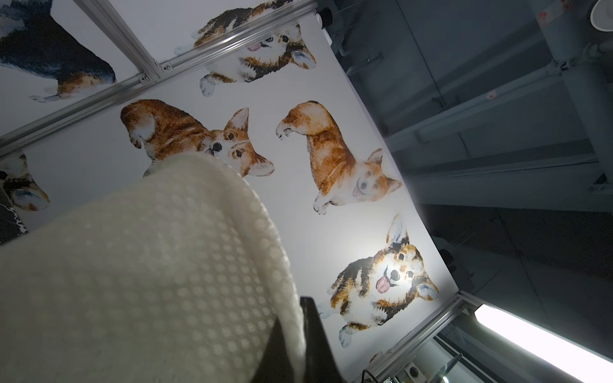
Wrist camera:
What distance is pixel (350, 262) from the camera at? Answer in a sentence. The camera is 68.6 centimeters from pixel (350, 262).
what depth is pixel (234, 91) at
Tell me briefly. About 65.9 centimeters.
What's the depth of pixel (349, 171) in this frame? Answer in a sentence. Pixel (349, 171) sits about 71.2 centimeters away.
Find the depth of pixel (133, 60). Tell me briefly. Estimated at 53.3 centimeters.
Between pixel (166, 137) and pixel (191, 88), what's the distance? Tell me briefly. Straight line: 15.3 centimeters.
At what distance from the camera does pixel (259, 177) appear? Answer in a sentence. That's 66.0 centimeters.
